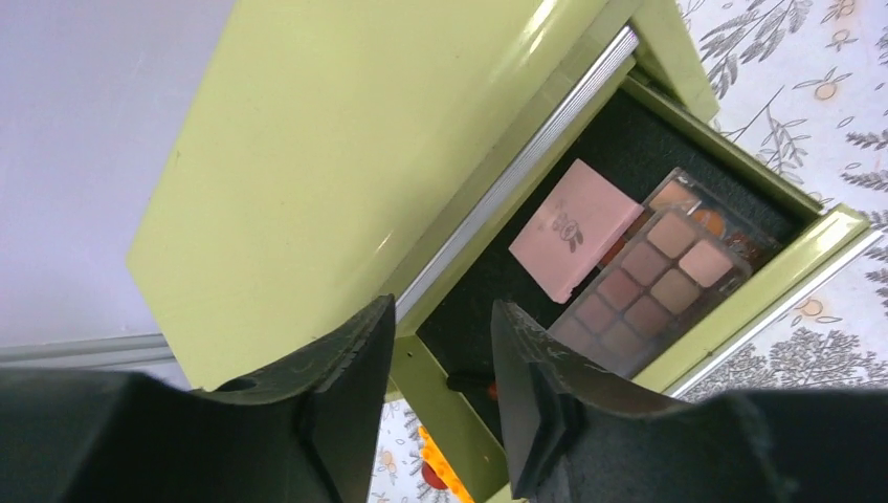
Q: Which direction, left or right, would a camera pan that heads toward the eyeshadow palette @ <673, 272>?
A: Right.
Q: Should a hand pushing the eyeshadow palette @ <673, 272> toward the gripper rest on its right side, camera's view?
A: Yes.
